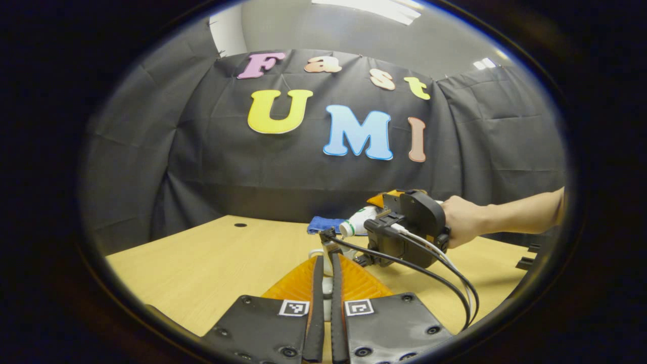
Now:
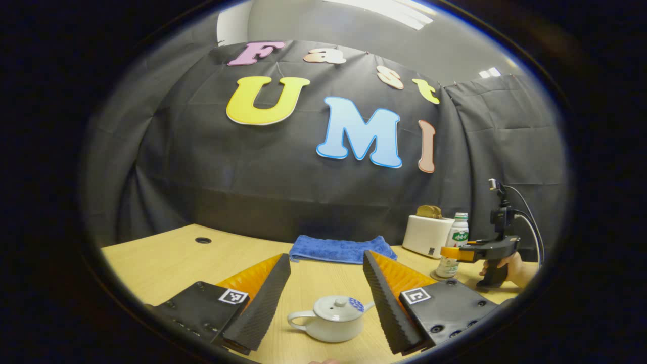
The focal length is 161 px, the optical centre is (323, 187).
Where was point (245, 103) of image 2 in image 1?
[263, 116]
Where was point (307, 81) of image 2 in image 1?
[311, 92]
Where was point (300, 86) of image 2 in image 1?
[305, 98]
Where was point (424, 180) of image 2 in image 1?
[416, 168]
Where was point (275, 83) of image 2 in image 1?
[284, 95]
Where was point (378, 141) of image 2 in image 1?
[372, 139]
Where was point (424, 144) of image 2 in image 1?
[414, 138]
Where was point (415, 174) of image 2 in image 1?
[407, 164]
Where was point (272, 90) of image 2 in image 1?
[282, 102]
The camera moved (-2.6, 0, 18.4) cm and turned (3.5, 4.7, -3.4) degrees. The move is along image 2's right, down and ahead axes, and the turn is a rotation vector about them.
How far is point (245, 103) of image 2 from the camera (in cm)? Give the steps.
In image 1: (263, 116)
Lens distortion: too large to triangulate
Depth by eye ≈ 54.1 cm
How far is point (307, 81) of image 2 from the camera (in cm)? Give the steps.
In image 1: (311, 92)
Lens distortion: too large to triangulate
Depth by eye ≈ 58.9 cm
